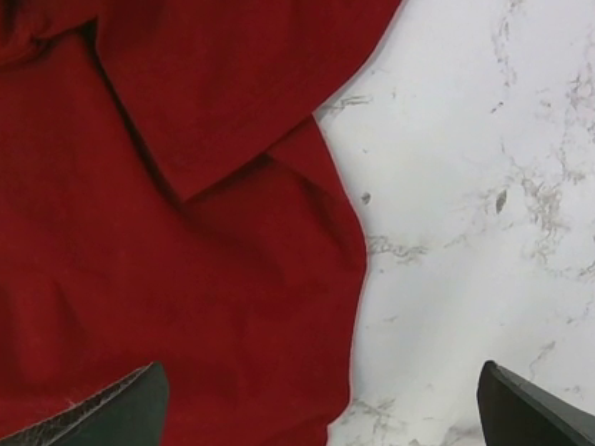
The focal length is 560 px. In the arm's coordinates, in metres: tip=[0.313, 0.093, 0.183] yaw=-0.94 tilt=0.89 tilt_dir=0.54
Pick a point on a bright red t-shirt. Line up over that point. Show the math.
Bright red t-shirt: at (173, 225)
Going straight down, the gripper lands at: (291, 347)
Gap right in the picture ~ -0.059 m
Gap up in the picture ~ 0.063 m
Picture right, in the arm's axes = (cos(yaw), sin(yaw)) = (cos(-0.94), sin(-0.94)) = (0.590, -0.808)
Picture up, in the arm's axes = (-sin(yaw), cos(yaw)) = (0.808, 0.590)
Move = gap right * picture right + gap up * picture up = -0.059 * (0.590, -0.808) + 0.063 * (0.808, 0.590) = (0.016, 0.085) m
Goal = tip + move = (0.313, 0.093) + (0.016, 0.085) = (0.329, 0.178) m
Length of the move = sqrt(0.016**2 + 0.085**2) = 0.086 m
Lined up before moving (within 0.02 m)? 0.086 >= 0.02, so no
